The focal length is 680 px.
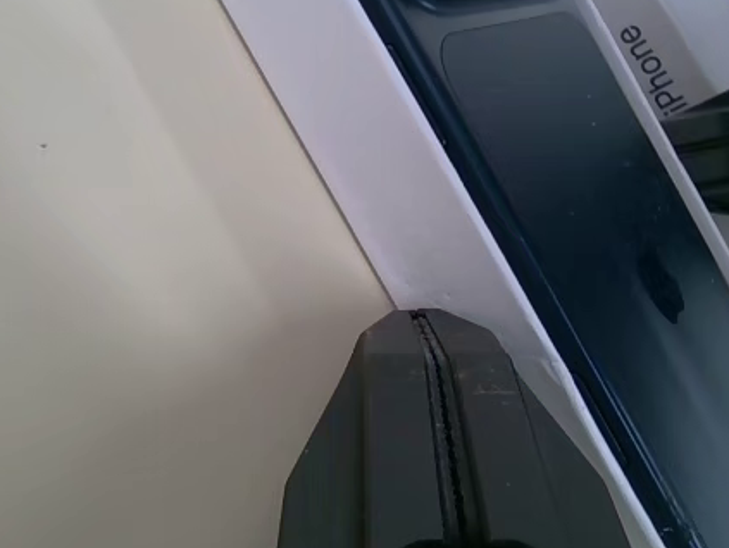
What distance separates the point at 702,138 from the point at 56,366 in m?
0.151

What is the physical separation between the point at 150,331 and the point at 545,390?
52 millimetres

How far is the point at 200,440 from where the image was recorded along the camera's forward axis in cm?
8.3

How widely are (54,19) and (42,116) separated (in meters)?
0.016

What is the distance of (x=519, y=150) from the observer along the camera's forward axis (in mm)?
105

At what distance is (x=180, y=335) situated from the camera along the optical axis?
8.6cm

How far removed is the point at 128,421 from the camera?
78 mm

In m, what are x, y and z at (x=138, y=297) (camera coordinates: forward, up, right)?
(0.085, -0.003, -0.028)

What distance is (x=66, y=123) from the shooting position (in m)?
0.087

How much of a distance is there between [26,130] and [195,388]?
0.038 meters

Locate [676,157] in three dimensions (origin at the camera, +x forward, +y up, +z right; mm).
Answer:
(155, 26, 71)

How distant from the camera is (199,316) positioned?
89 millimetres

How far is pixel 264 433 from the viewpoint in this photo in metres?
0.088

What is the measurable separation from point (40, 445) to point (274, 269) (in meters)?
0.039

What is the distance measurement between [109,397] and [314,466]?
0.027 metres

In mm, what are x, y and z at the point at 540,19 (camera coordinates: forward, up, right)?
(130, 48, 33)

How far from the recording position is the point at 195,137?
9.8 cm

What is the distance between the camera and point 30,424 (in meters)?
0.072
